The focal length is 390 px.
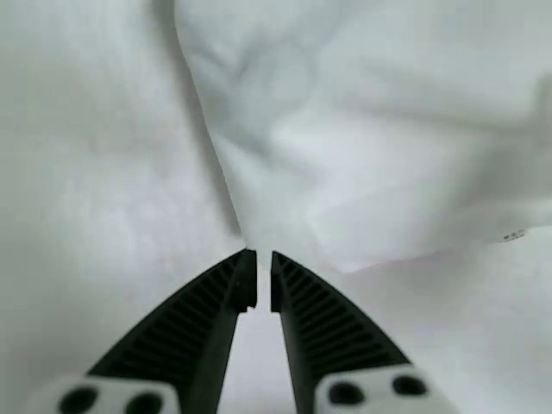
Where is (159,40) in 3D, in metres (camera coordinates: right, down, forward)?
(-0.044, -0.063, 0.148)

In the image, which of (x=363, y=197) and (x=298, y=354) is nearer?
(x=298, y=354)

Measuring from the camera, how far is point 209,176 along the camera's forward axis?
0.169 m

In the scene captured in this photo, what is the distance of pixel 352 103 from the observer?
0.513ft

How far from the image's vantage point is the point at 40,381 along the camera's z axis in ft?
0.709

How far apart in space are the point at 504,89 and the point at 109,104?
0.157 metres

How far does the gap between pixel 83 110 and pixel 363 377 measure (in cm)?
14.4

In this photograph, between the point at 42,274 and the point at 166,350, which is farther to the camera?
the point at 42,274

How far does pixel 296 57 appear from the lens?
0.150 m

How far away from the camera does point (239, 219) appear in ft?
0.578

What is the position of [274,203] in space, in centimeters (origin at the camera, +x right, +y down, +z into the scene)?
(0.0, -0.1, 17.2)

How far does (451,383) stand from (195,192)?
174 millimetres

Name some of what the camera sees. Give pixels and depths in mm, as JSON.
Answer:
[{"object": "cloth", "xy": [345, 130], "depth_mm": 161}]

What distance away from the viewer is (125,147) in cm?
16.4

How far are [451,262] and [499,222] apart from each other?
0.028 metres

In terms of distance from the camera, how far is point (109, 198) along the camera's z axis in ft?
0.568

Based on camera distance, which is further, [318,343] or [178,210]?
[178,210]

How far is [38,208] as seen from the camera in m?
0.175
